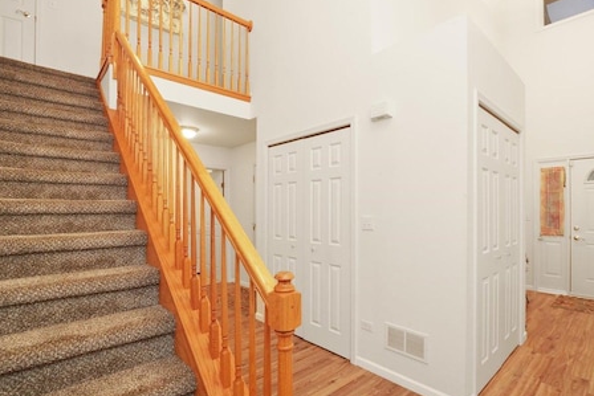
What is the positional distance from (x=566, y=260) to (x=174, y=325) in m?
5.55

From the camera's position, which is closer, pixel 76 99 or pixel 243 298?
pixel 76 99

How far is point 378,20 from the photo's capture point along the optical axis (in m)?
2.75

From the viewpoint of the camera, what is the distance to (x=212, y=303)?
4.82ft

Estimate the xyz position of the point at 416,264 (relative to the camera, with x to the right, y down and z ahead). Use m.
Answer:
(0.87, 0.48, 2.26)

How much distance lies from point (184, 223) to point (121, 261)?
1.87 ft

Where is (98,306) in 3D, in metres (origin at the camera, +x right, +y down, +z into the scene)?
(-0.99, 0.55, 1.64)

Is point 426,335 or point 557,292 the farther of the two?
point 557,292

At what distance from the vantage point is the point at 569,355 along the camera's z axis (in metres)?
2.68

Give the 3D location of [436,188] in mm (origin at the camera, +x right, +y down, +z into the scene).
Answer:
(963, -57, 2166)

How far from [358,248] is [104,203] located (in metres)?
1.89

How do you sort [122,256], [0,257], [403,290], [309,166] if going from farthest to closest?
[309,166] → [403,290] → [122,256] → [0,257]

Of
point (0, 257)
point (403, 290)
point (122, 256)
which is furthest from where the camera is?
point (403, 290)

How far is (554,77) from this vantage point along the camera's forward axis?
4.86m

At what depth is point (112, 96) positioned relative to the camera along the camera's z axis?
3.17 metres

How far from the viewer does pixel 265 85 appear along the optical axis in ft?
12.4

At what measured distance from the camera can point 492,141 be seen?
245 cm

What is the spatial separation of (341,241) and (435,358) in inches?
44.7

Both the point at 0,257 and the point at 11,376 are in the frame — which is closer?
the point at 11,376

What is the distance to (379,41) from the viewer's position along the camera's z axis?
8.92 feet

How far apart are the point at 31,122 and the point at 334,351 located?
10.3 feet

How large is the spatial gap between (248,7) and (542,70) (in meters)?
4.56

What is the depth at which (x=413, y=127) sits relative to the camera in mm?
2334
